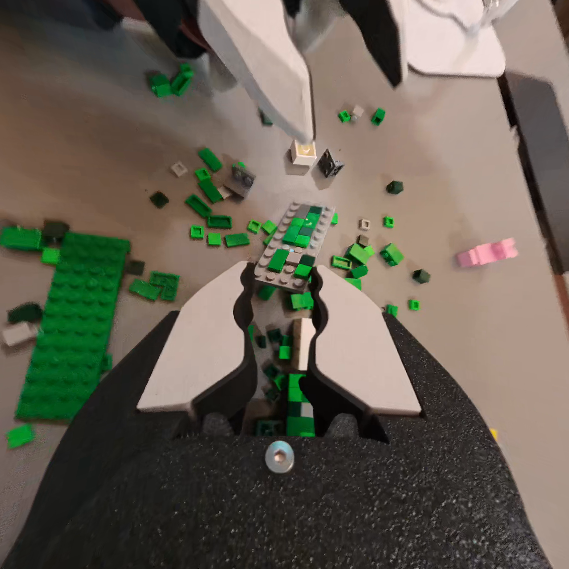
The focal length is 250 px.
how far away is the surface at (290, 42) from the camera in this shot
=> 8.9 centimetres
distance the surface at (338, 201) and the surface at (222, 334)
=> 16.0 centimetres
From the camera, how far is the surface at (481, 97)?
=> 28.6 centimetres
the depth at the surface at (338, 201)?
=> 20.3 centimetres
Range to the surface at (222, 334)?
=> 8.2 centimetres
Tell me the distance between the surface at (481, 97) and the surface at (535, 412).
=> 33.4 centimetres
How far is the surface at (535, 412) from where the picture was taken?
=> 22.7 centimetres
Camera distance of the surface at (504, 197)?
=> 26.8 centimetres
